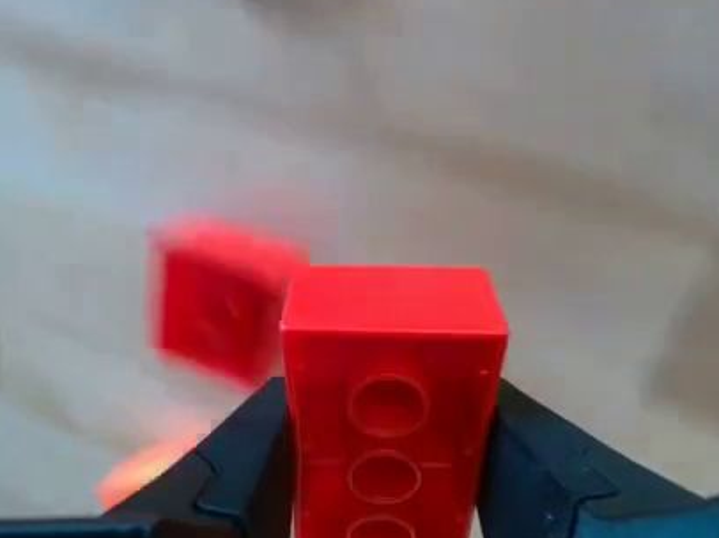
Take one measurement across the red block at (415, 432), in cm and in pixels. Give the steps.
Physical size ≈ 2.8 cm
Endpoints: (296, 432), (486, 432)
Apparent size = 486 − 296 = 190 px
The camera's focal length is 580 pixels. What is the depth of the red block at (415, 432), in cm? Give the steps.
Distance from the camera = focal length × physical size / apparent size = 580 × 2.8 / 190 = 8.5 cm
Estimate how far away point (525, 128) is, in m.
0.118
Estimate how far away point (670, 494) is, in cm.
6.3
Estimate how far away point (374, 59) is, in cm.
12.4
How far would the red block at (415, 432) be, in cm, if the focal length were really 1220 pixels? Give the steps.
Distance from the camera = focal length × physical size / apparent size = 1220 × 2.8 / 190 = 18.0 cm
